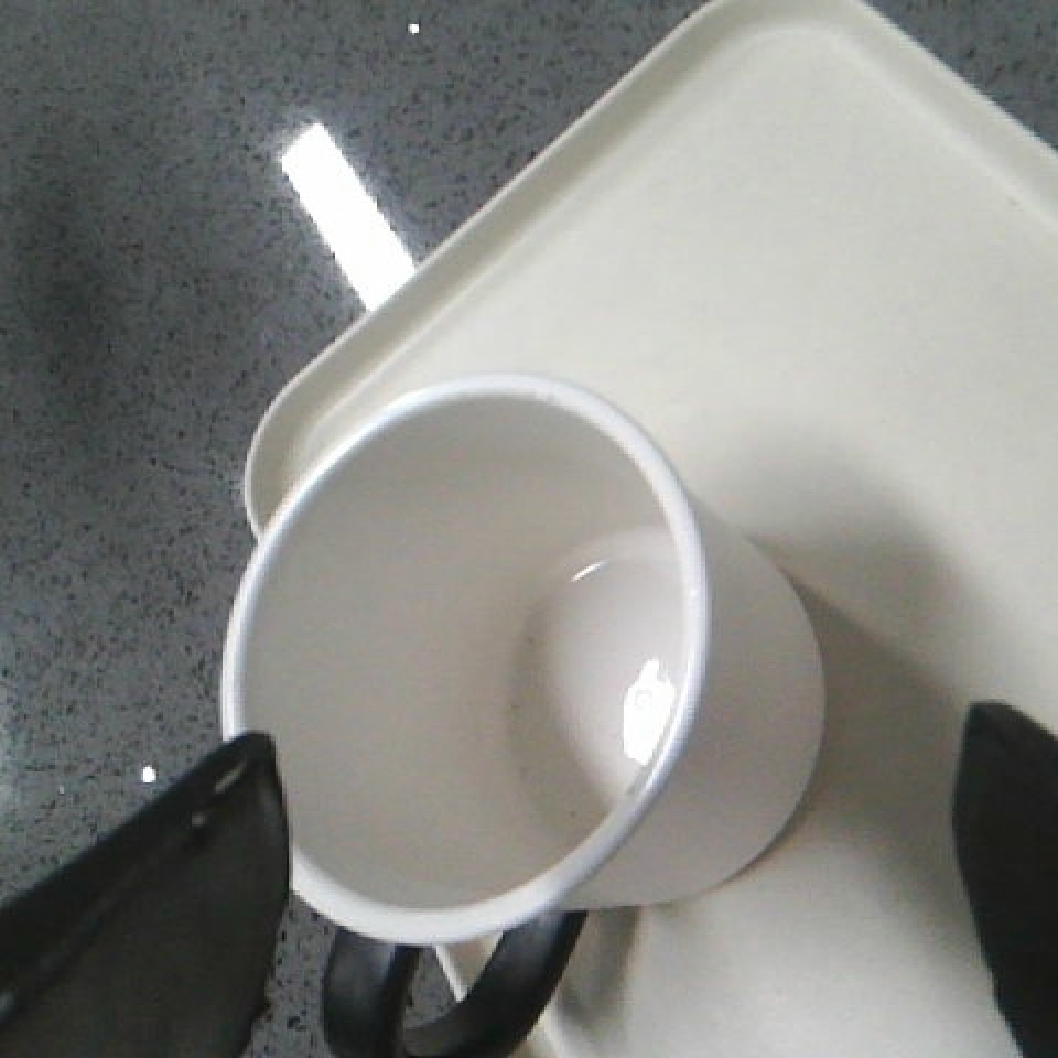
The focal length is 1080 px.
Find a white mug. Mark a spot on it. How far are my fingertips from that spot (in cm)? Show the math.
Where the fingertips would meet: pixel (638, 801), depth ≈ 11.7 cm
White mug: pixel (532, 684), depth ≈ 26.6 cm
Ahead = object depth − fingertip depth = 26.6 − 11.7 = 14.9 cm
Right of the fingertips ≈ -2.2 cm
Down from the fingertips ≈ 1.2 cm
Distance = √(ahead² + right² + down²) = √(14.9² + (-2.2)² + 1.2²) = 15.1 cm
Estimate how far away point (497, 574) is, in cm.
25.5
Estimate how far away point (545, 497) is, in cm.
23.9
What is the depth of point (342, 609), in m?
0.220
